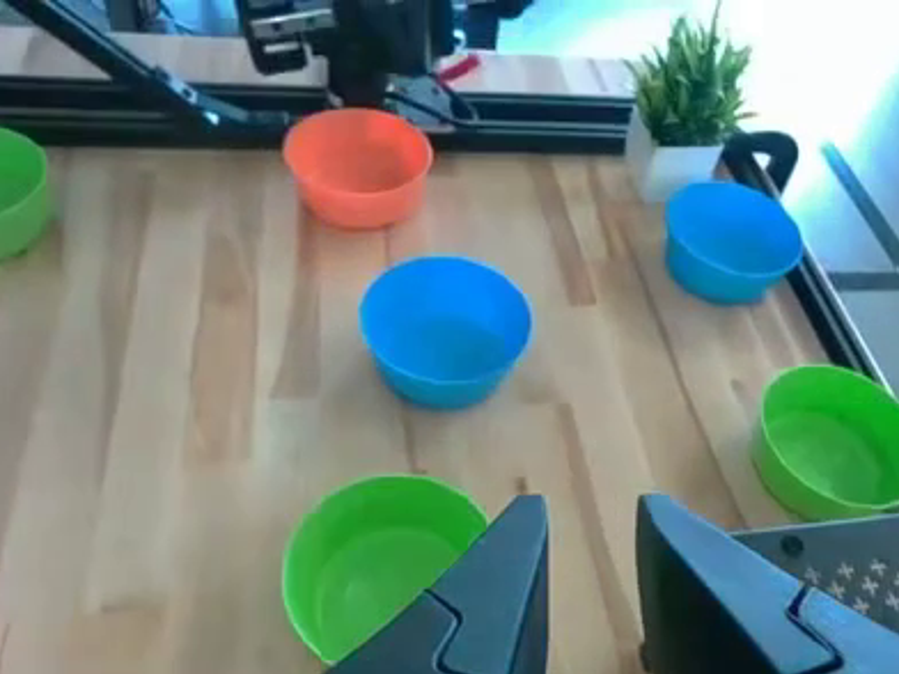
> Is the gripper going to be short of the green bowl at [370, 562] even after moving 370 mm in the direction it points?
no
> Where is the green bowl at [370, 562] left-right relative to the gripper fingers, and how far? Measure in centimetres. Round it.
Looks like 11 cm to the left.
